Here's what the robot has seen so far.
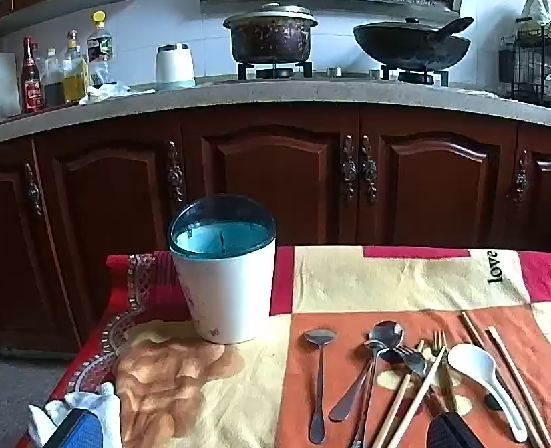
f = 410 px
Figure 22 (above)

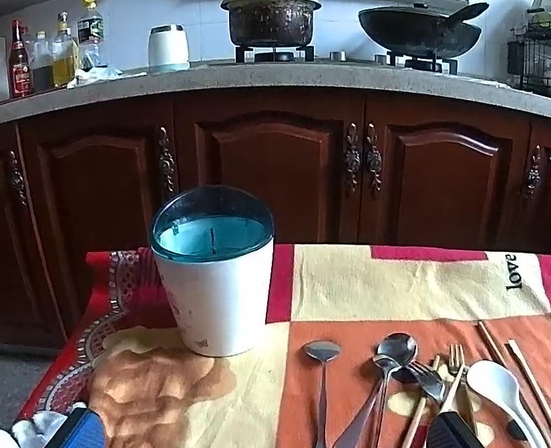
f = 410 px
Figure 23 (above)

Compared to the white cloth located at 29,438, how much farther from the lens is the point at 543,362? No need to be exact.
99 mm
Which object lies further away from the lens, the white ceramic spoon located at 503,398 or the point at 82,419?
the white ceramic spoon located at 503,398
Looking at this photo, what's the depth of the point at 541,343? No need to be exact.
403 mm
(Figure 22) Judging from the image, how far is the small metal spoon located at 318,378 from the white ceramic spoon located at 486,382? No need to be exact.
182 mm
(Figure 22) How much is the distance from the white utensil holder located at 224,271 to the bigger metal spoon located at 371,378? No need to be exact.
186 mm
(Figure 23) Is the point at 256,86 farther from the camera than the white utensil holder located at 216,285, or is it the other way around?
the point at 256,86
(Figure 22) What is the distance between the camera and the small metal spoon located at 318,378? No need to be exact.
396 mm
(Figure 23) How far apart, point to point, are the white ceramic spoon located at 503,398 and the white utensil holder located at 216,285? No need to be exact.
293 mm
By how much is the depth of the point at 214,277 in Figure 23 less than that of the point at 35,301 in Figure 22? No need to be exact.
734 mm
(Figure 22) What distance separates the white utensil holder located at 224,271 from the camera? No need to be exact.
419 mm
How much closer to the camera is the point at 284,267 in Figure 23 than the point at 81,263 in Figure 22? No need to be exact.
551 mm
